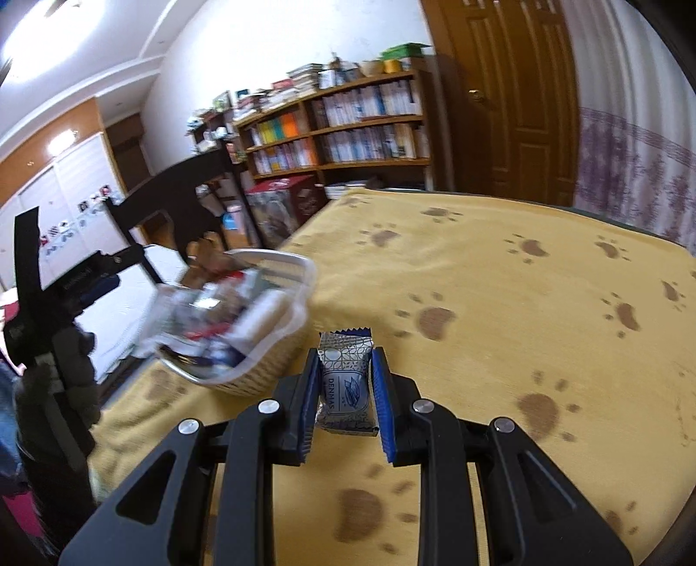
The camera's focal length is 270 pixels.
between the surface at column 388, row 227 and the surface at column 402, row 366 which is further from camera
Probably the surface at column 388, row 227.

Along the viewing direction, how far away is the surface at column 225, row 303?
It's 21.8 centimeters away.

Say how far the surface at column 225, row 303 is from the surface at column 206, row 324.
2.6 centimeters

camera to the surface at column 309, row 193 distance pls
179.0 centimeters.

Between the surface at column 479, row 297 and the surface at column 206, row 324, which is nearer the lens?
The surface at column 206, row 324 is in front.

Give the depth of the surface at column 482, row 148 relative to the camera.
126.9 centimeters from the camera.

